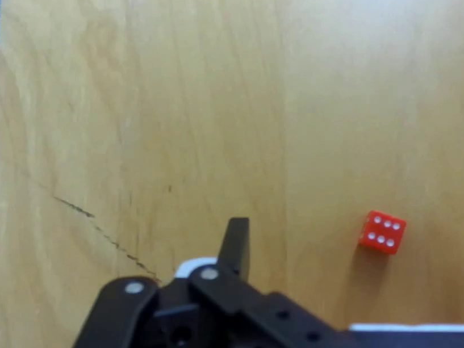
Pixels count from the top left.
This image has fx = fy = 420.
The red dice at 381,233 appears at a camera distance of 17 centimeters.
